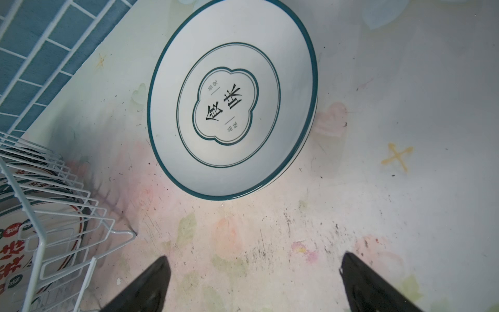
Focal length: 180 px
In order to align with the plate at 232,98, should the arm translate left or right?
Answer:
Left.
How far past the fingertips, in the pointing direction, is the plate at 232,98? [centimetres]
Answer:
Estimated 15.0 centimetres.
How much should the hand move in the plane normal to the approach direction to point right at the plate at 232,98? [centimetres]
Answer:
Shift 2.1 centimetres to the left and 5.9 centimetres up.
